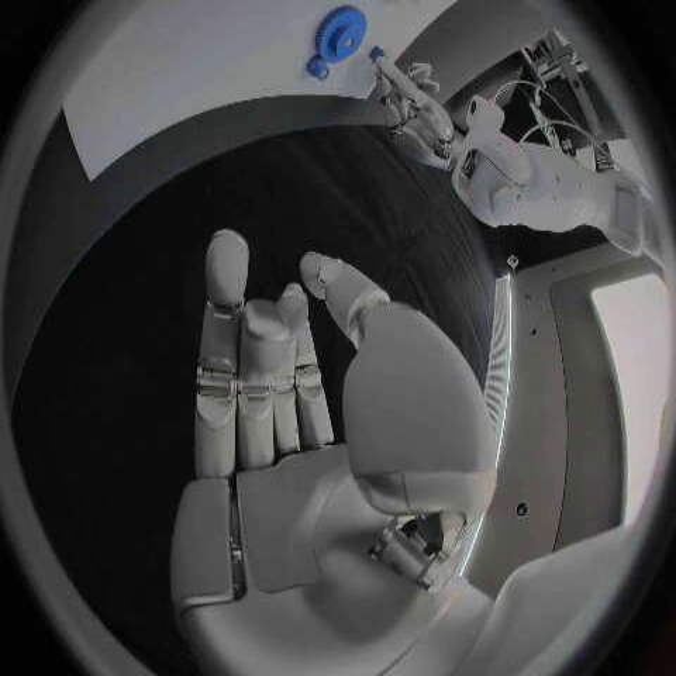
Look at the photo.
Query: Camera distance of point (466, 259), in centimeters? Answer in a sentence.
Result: Point (466, 259) has a depth from the camera of 149.4 cm.
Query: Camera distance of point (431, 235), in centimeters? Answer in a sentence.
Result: Point (431, 235) has a depth from the camera of 115.7 cm.
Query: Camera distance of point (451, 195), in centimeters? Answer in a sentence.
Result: Point (451, 195) has a depth from the camera of 146.9 cm.
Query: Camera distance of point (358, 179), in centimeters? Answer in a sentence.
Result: Point (358, 179) has a depth from the camera of 82.5 cm.
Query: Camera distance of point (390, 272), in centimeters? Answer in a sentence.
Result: Point (390, 272) has a depth from the camera of 89.6 cm.
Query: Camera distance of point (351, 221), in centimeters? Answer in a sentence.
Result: Point (351, 221) has a depth from the camera of 78.3 cm.
